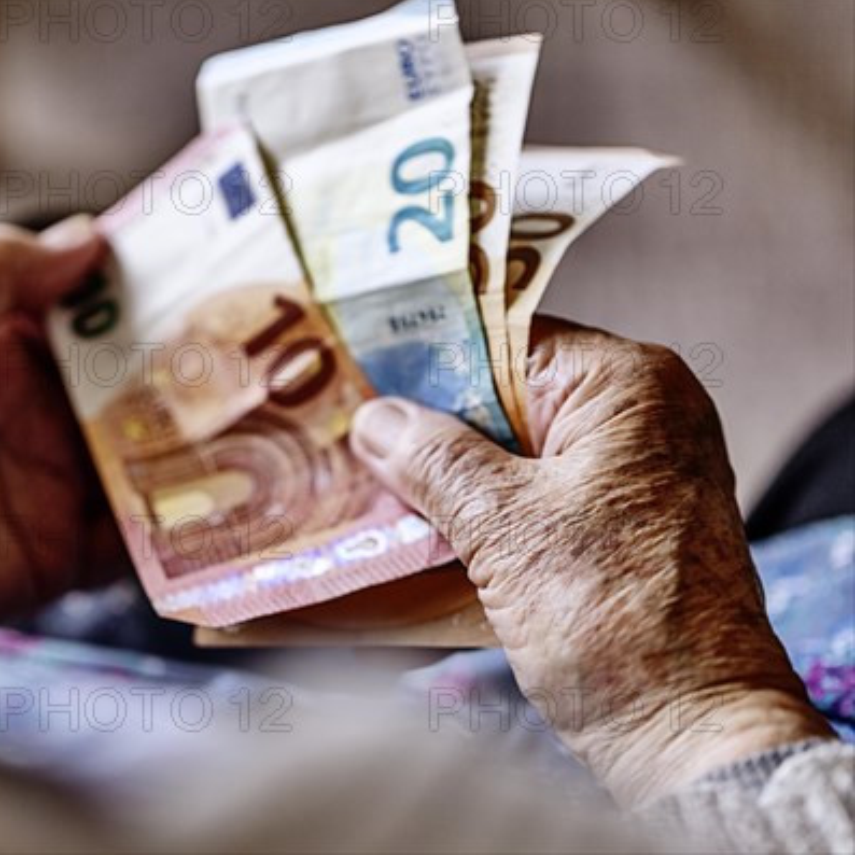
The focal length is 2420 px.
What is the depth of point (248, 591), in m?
0.586
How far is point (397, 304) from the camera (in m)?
0.583
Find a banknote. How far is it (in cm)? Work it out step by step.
Location: (227, 403)
Endpoints: (153, 179), (291, 606)
Size in pixels = sqrt((291 - 153)^2 + (606 - 179)^2) = 449 px
Physical size: about 11.8 cm
Depth = focal length * physical size / size in pixels = 2420 * 11.8 / 449 = 63.6 cm
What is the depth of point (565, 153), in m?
0.548
